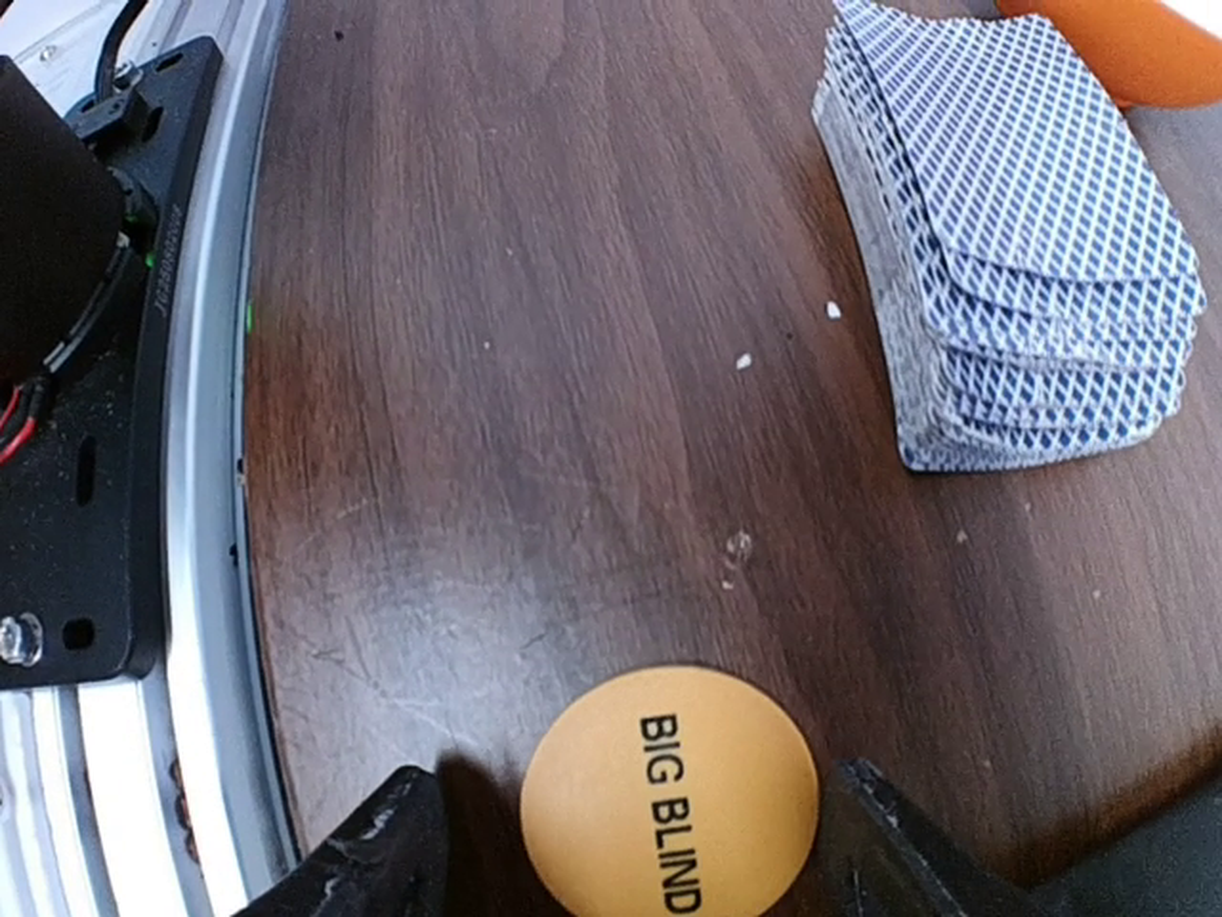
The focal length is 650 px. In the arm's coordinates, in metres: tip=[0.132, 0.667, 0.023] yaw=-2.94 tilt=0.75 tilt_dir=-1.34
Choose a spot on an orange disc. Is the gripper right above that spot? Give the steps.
Orange disc: at (673, 784)
Where the gripper would land: (630, 800)
Error right in the image: about 0.007 m
Error up in the image: about 0.003 m
Image right, in the arm's axes = (cos(yaw), sin(yaw)) = (cos(-2.94), sin(-2.94)) = (-0.980, -0.200)
Image up, in the arm's axes = (-sin(yaw), cos(yaw)) = (0.200, -0.980)
Move = error right * image right + error up * image up = 0.007 * (-0.980, -0.200) + 0.003 * (0.200, -0.980) = (-0.006, -0.004) m
Target = tip + move = (0.132, 0.667) + (-0.006, -0.004) = (0.126, 0.663) m
Distance to move = sqrt((-0.006)^2 + (-0.004)^2) = 0.007 m
Lined up (within 0.02 m)? 0.007 < 0.02, so yes
